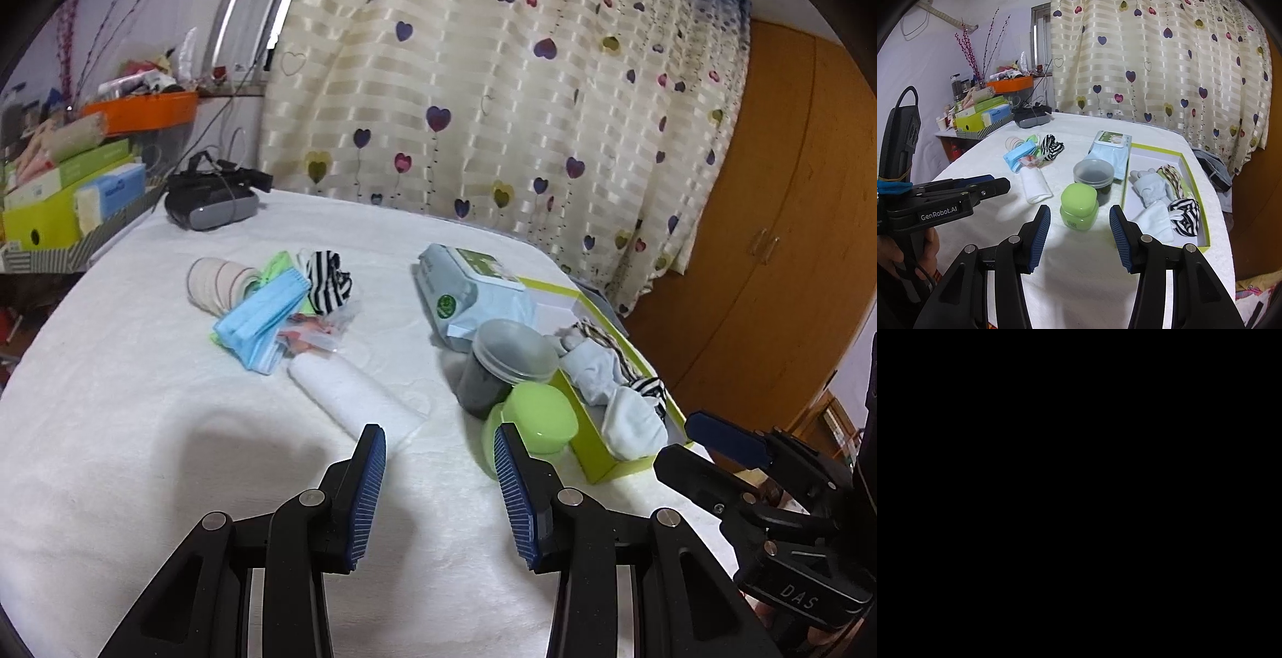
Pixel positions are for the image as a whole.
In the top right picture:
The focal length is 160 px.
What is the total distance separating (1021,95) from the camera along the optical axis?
836 millimetres

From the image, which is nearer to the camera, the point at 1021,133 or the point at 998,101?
the point at 1021,133

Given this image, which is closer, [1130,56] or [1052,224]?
[1052,224]

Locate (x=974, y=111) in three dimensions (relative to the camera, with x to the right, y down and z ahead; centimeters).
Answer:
(-46.2, -25.9, 54.7)

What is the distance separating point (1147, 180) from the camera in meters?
0.26

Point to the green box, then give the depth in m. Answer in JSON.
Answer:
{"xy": [1186, 166], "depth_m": 0.313}

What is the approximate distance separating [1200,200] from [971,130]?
0.82 metres

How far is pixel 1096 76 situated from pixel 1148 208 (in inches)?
27.56

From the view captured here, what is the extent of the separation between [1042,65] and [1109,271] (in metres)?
1.09

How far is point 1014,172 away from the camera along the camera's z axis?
1.151ft

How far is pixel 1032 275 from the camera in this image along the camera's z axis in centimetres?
16.6

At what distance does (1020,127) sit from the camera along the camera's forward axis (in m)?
0.58

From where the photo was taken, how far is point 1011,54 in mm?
763

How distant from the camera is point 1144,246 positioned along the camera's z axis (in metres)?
0.07

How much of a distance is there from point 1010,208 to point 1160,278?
27.0 centimetres

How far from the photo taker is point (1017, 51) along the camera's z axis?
74.8cm

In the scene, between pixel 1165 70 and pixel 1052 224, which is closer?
pixel 1052 224

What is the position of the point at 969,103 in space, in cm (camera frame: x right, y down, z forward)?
(-73.4, -44.8, 79.3)
